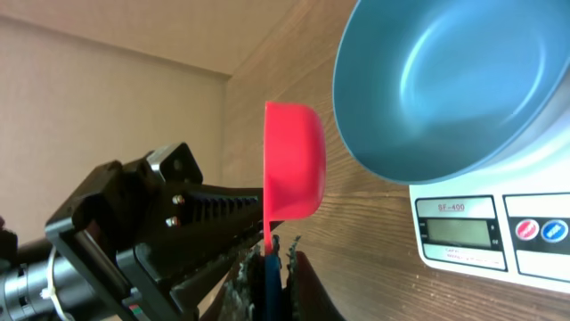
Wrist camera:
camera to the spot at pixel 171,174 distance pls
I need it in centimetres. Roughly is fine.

20 centimeters

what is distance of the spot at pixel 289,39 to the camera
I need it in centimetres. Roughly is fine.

57 centimeters

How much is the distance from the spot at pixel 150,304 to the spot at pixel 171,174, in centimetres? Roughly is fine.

9 centimeters

